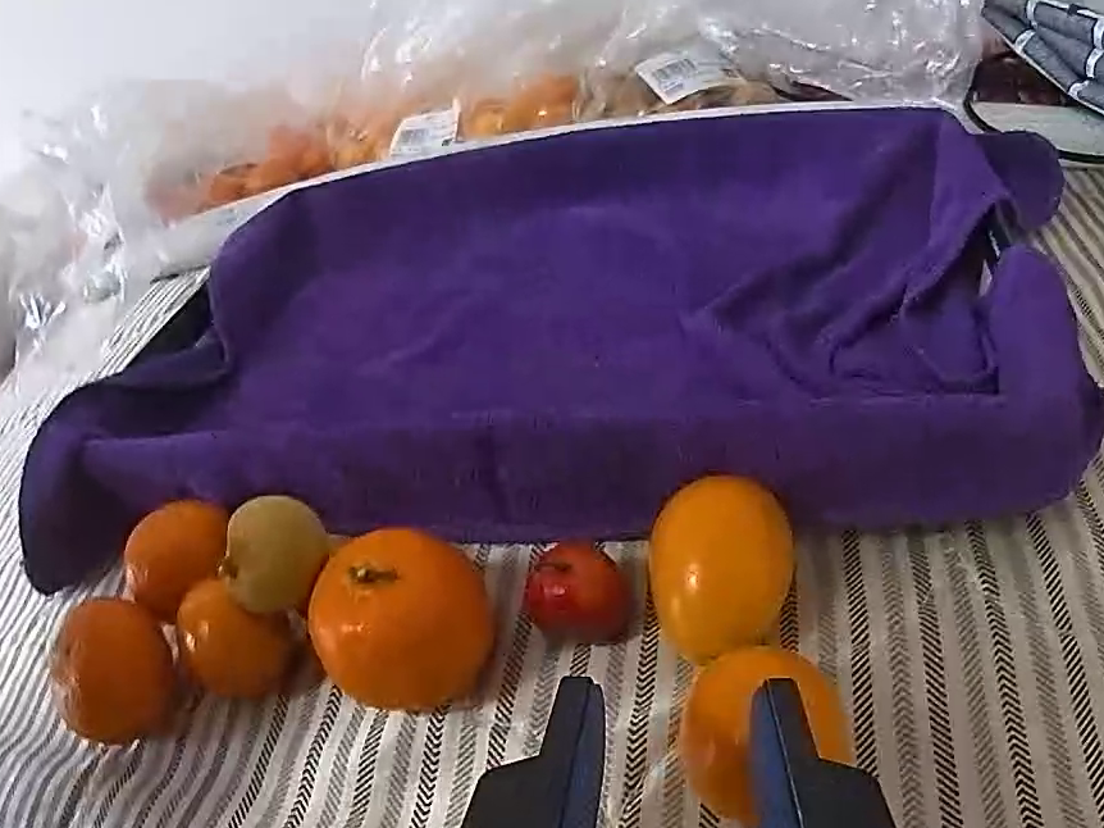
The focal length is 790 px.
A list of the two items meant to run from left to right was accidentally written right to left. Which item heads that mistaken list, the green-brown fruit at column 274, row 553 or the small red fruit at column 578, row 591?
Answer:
the small red fruit
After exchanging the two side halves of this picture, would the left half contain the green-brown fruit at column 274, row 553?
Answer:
no
